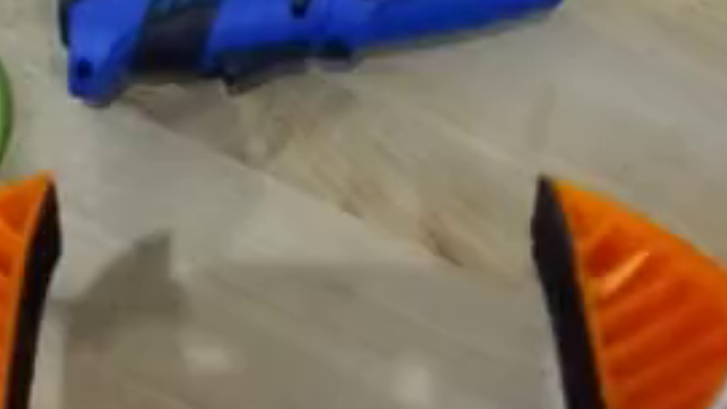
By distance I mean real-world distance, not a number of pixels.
**Please estimate how far point (356, 138) lies from point (192, 356). Roughly is fine.**
~108 millimetres

**How far off is point (526, 227) from whoever took this picture? Roughly is fine.**
It's roughly 410 millimetres from the lens.

**Tell me the distance between the camera and point (203, 187). Roughly is fine.**
It's about 381 millimetres away.

**How far back from the lens is point (469, 351)? Roughly is fine.**
Close to 399 millimetres.

**Estimate the distance between the camera and point (192, 356). Roughly is fine.**
Looks like 373 millimetres.

**distance from camera to point (44, 68)? Roughly is fine.**
Somewhere near 372 millimetres.

**Give me the range from the camera to point (356, 138). Roughly is fine.**
Point (356, 138) sits about 398 millimetres away.

